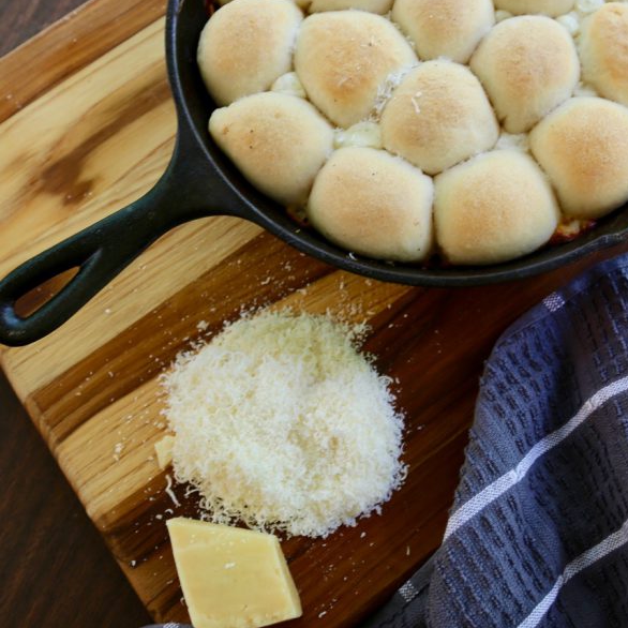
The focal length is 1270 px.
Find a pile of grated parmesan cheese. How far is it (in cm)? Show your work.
Position in the image: (283, 424)
Edge pixels: (169, 372), (402, 479)
Apparent size = √((402 - 169)² + (479 - 372)²) = 256 px
Actual size ≈ 12.5 cm
Distance from the camera = focal length · actual size / apparent size = 1270 · 12.5 / 256 = 62.0 cm
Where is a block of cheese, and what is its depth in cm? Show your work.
Position in the image: (232, 577)
Edge pixels: (168, 532), (299, 616)
Apparent size = √((299 - 168)² + (616 - 532)²) = 156 px
Actual size ≈ 7.4 cm
Distance from the camera = focal length · actual size / apparent size = 1270 · 7.4 / 156 = 60.2 cm
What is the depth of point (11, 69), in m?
0.689
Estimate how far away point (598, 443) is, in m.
0.610
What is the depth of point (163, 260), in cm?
65.5
